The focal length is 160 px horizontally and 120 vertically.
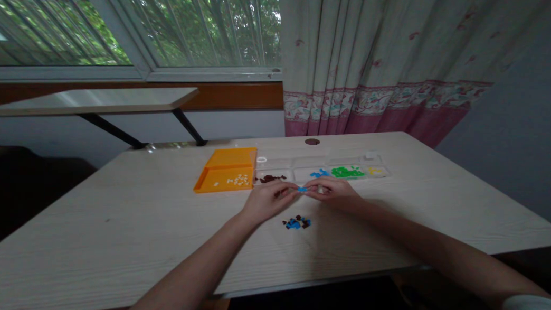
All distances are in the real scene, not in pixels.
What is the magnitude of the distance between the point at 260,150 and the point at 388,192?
1.268 feet

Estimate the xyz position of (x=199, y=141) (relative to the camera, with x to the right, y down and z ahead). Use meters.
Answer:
(-0.249, -0.060, 0.586)

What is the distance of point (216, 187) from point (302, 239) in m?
0.242

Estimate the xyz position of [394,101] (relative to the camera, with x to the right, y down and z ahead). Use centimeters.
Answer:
(57.1, -34.1, 71.9)

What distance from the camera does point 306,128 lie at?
747 millimetres

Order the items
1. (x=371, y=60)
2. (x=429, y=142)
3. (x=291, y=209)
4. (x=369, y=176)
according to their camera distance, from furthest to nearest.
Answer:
(x=429, y=142), (x=371, y=60), (x=369, y=176), (x=291, y=209)

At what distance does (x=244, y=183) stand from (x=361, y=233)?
0.286m

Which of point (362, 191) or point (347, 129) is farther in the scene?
point (347, 129)

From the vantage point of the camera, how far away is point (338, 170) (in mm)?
419

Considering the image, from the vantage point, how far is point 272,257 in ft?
0.842

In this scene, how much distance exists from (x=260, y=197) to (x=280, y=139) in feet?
1.209

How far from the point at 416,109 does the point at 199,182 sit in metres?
1.025

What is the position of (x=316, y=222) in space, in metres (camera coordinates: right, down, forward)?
(0.079, 0.170, 0.298)

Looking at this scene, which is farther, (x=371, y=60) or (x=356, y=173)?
(x=371, y=60)

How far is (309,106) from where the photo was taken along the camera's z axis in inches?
26.47

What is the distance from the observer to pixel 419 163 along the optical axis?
1.374 ft

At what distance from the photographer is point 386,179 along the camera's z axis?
0.380 metres

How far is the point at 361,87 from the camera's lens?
0.651 m

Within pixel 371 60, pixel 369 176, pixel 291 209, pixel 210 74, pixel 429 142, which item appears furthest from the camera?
pixel 429 142

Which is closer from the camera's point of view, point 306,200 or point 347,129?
point 306,200

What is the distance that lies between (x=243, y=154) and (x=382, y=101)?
0.663 metres

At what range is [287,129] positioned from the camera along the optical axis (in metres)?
0.792

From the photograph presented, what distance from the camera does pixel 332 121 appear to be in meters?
0.710
